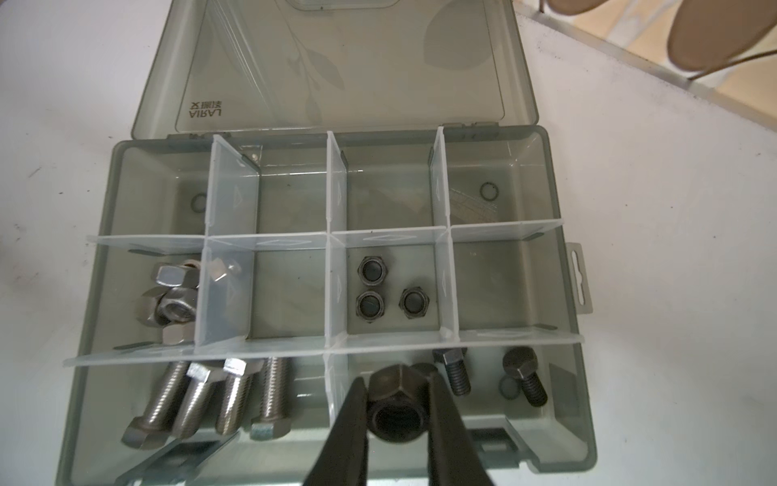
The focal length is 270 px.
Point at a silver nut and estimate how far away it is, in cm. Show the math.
Pixel: (414, 301)
Edges: (399, 305), (429, 299)
Size in the image = sqrt((429 - 399)**2 + (305 - 299)**2) = 31 px
Actual size ~ 2.3 cm
Depth = focal length * actual size / size in the image = 270 * 2.3 / 31 = 20.0 cm
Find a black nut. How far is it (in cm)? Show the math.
Pixel: (398, 392)
Edges: (367, 403), (428, 403)
Size in the image = 428 - 367 = 61 px
Actual size ~ 1.9 cm
Depth = focal length * actual size / size in the image = 270 * 1.9 / 61 = 8.4 cm
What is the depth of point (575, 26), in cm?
27.1
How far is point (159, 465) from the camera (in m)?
0.16
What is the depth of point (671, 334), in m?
0.21
